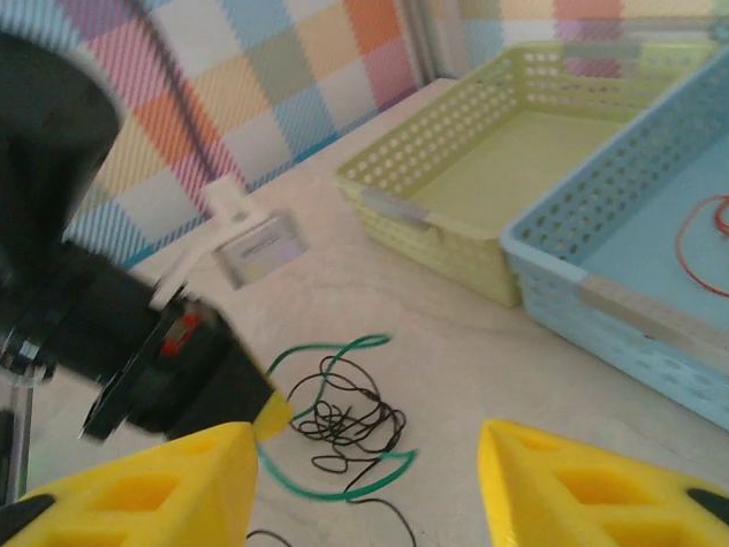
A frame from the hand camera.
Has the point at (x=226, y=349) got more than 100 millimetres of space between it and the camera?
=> yes
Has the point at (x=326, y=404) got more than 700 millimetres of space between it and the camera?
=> no
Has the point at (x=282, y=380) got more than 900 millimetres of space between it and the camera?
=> no
